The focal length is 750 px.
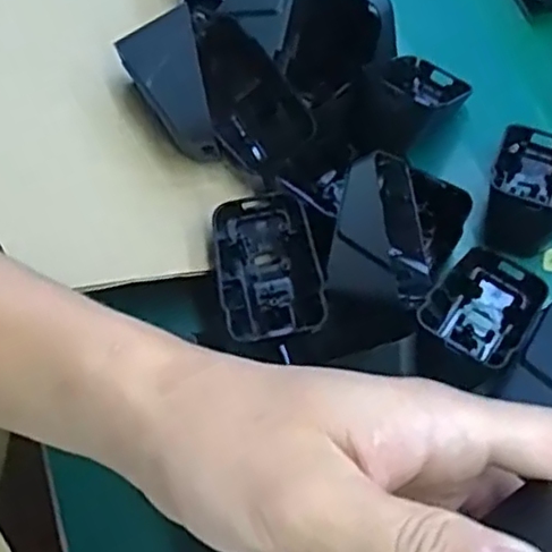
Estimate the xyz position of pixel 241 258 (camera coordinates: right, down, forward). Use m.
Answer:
(-0.016, -0.008, 0.362)

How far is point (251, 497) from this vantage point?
17.5 centimetres

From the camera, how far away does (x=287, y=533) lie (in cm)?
17.0

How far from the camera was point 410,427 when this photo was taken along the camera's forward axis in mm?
184

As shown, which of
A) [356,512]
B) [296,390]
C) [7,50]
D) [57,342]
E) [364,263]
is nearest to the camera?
[356,512]

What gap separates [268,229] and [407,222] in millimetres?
68

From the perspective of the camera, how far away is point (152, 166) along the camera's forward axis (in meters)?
0.370

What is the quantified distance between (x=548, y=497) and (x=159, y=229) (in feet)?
0.729

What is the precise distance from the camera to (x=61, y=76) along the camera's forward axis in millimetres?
378

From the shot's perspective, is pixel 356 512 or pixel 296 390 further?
pixel 296 390

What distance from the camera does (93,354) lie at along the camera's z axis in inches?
8.31

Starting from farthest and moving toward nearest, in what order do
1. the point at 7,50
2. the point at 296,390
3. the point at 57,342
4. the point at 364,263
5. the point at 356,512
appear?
1. the point at 7,50
2. the point at 364,263
3. the point at 57,342
4. the point at 296,390
5. the point at 356,512

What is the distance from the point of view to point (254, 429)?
0.184 meters

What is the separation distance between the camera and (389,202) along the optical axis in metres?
0.342

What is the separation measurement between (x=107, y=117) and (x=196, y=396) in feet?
0.712

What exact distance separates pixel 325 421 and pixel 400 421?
1.9 centimetres

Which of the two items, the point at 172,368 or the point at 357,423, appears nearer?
the point at 357,423

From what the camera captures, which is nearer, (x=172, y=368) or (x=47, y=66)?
(x=172, y=368)

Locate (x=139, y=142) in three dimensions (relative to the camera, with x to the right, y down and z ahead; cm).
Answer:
(-6.6, -6.6, 37.5)

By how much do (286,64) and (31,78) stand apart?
0.127m

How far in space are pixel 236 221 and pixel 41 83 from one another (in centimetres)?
11.6

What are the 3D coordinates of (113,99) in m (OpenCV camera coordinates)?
(-0.080, -0.087, 0.379)

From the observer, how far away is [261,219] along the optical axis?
36.2cm
